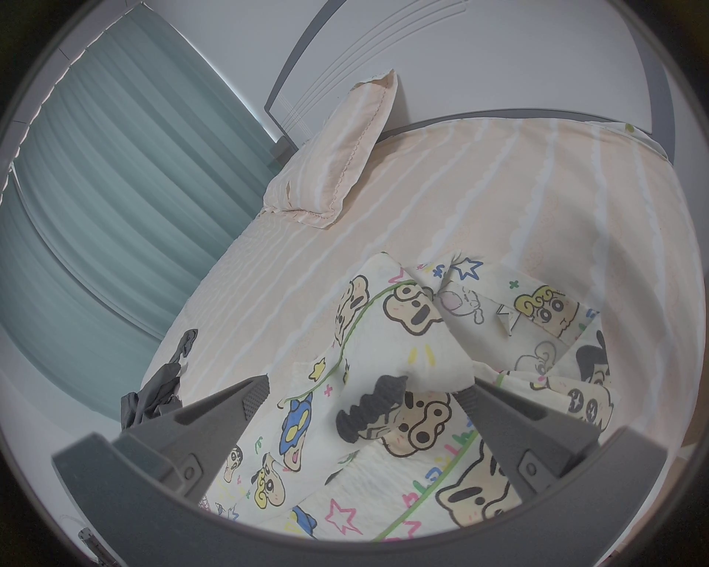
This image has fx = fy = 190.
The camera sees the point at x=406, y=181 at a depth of 0.298 m.
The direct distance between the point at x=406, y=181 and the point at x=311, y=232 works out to 0.205 m.
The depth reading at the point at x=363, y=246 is 0.252 m.
